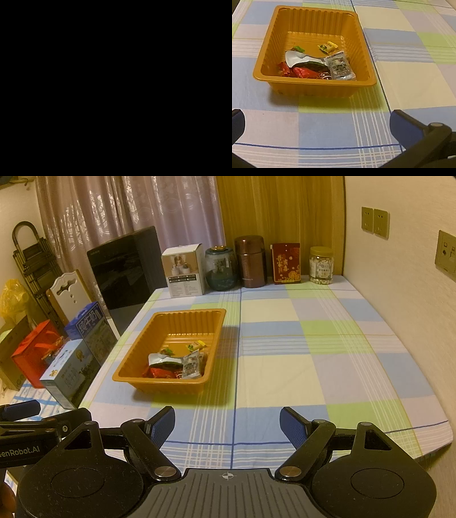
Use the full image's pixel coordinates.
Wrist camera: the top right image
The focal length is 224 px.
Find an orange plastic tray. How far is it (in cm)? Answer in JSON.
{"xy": [276, 35], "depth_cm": 50.1}
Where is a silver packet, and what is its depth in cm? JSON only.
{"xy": [294, 57], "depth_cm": 46.0}
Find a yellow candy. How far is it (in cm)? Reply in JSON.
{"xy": [327, 47], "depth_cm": 53.6}
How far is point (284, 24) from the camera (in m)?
0.571
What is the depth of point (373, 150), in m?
0.344
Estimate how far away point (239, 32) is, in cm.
57.8
